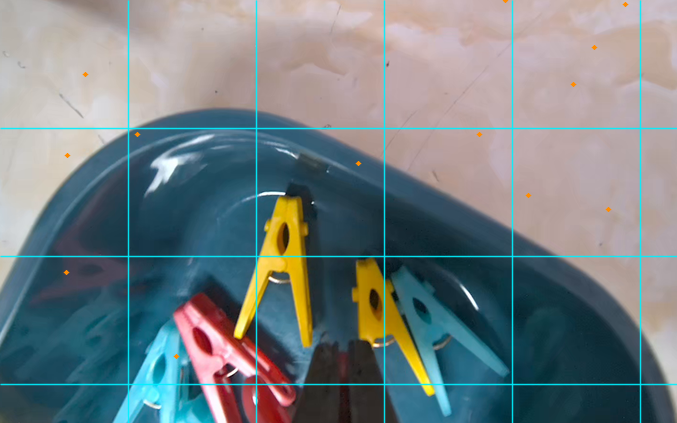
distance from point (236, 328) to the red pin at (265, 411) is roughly 3.3 centimeters
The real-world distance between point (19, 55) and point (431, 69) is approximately 18.4 centimeters.
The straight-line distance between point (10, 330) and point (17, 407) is 3.1 centimeters.
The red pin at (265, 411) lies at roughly 13.4 centimeters from the camera.
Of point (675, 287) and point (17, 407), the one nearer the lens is point (17, 407).
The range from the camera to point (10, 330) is 8.5 centimeters.
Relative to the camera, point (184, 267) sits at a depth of 13.7 centimeters.
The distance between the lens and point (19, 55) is 13.7 centimeters.
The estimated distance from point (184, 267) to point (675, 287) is 22.0 centimeters.
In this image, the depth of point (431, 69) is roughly 14.2 centimeters.
